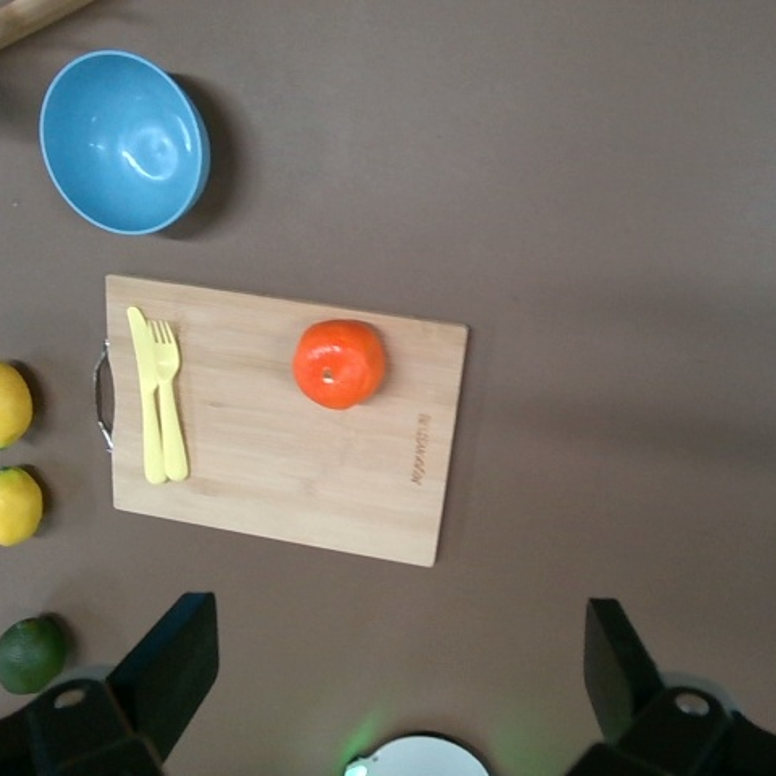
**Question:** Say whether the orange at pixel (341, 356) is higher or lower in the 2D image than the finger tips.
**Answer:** higher

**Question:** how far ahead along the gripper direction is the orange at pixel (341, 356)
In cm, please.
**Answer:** approximately 34.2 centimeters

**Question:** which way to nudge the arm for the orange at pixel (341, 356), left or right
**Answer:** left

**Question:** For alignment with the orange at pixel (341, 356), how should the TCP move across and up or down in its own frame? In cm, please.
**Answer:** left 7.0 centimeters, then up 6.3 centimeters

